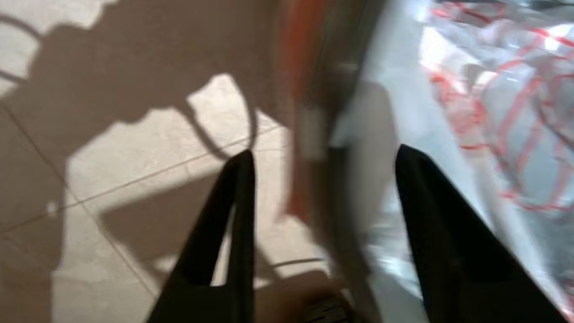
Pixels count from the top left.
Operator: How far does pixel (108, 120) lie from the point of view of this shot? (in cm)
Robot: 40 cm
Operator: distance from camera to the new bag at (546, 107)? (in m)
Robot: 0.24 m
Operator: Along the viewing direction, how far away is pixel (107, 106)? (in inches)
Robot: 15 in
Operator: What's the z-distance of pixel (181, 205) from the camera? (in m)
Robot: 0.46 m
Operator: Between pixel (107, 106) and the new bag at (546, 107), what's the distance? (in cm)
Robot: 36 cm
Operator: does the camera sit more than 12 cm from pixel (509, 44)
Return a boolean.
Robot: true
